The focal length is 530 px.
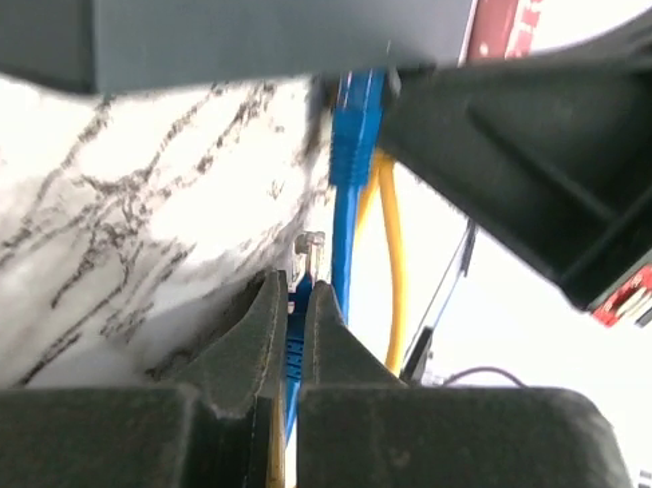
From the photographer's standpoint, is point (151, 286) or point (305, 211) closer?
point (151, 286)

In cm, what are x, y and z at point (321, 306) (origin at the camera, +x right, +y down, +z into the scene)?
(-0.1, 1.4, 11.9)

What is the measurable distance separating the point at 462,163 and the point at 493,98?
0.76 inches

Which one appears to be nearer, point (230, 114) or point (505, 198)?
point (230, 114)

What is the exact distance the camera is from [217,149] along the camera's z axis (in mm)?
105

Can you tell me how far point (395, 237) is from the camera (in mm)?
168

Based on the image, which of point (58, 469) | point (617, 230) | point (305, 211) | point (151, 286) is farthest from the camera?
point (305, 211)

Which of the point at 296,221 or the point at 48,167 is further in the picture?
the point at 296,221

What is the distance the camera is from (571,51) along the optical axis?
0.14 m

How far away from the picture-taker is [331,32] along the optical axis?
0.251 feet

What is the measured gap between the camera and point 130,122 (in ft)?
0.27

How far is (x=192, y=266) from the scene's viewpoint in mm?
111

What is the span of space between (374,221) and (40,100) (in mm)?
184

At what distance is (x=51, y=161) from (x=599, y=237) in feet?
0.43

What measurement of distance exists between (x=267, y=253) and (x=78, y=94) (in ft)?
0.34

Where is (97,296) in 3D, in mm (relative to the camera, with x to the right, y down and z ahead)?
(-38, 9, 87)

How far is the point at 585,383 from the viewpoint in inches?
29.21

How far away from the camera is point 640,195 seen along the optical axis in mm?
134

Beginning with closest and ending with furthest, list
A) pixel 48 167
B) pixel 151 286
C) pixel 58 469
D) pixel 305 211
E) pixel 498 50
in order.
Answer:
pixel 58 469
pixel 48 167
pixel 151 286
pixel 305 211
pixel 498 50

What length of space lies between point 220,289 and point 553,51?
11.4cm

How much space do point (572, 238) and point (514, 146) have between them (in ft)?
0.10

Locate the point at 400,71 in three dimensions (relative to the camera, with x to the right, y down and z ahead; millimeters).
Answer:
(21, -48, 144)

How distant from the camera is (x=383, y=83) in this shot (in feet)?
0.46
